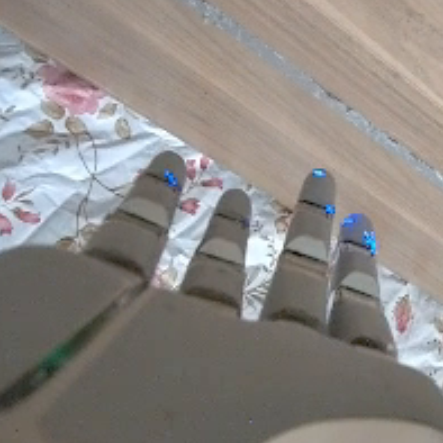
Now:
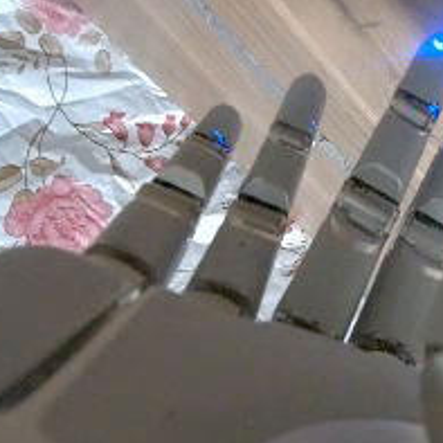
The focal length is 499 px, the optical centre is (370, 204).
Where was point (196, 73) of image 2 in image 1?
[219, 99]
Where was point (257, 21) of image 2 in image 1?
[286, 17]
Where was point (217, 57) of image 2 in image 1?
[243, 73]
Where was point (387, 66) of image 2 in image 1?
[405, 7]
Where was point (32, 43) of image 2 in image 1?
[59, 128]
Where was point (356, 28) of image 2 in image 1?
out of view
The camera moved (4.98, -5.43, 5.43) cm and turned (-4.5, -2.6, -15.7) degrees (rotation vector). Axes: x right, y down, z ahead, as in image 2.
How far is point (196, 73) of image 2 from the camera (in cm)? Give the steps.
Match in image 1: (219, 99)
Lens distortion: small, but non-square pixels can throw off triangulation
Estimated depth ≈ 36.8 cm
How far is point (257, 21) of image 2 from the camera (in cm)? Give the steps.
Match in image 1: (286, 17)
Lens distortion: small, but non-square pixels can throw off triangulation
Estimated depth ≈ 23.8 cm
